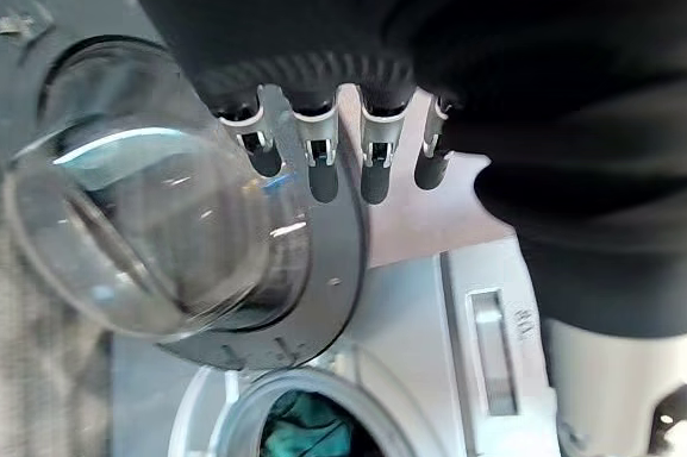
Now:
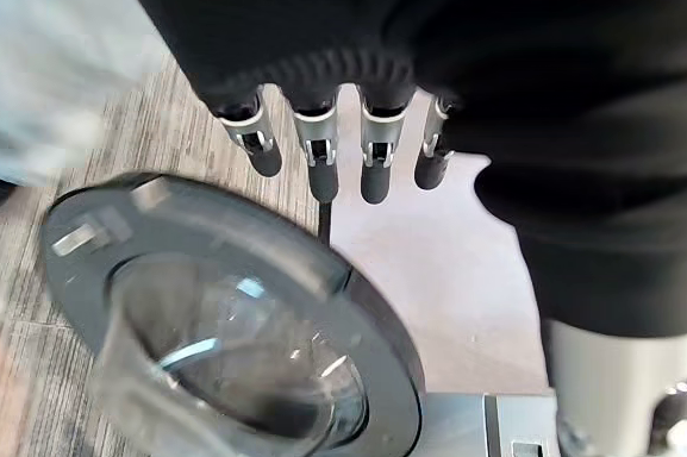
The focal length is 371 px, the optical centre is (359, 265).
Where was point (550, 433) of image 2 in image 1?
[507, 283]
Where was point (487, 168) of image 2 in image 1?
on the gripper
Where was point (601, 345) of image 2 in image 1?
on the gripper
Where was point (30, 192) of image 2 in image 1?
out of view
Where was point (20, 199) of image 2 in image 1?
out of view
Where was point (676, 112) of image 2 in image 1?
on the gripper
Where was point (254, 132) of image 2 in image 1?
on the gripper
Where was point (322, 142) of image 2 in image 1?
on the gripper
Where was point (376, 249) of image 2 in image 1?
hidden
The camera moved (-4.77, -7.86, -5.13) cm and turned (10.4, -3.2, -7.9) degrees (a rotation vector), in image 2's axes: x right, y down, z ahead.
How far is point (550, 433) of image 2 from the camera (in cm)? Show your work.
Same point in image 1: (507, 283)
Lens distortion: small
Corrected for the turn = (507, 283) rotated by (-10.4, 3.2, 7.9) degrees = (528, 376)
Disparity in y = 376 - 433 = -57 px
Pixels from centre = 376 - 265 = 111 px
Depth = (focal length × move down - pixels from centre × move ahead) / disparity = (371 × (-7.86) - 111 × (-5.13)) / (-57) = (-2916.06 - (-569.43)) / (-57) = -2346.63 / (-57) = 41.2 cm
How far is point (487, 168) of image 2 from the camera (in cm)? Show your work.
Same point in image 1: it moves with the camera, so can't triangulate
Depth ≈ 7.5 cm
